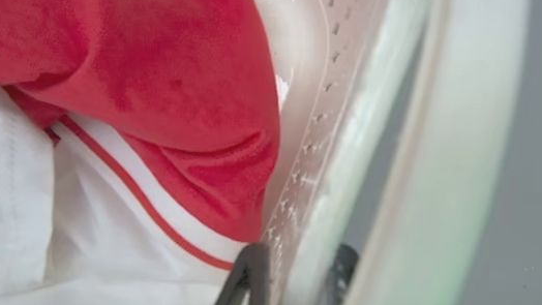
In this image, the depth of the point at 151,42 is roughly 199 mm.
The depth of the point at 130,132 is 192 mm.
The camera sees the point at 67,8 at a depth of 185 mm.
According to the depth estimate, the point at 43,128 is 202 mm from the camera.
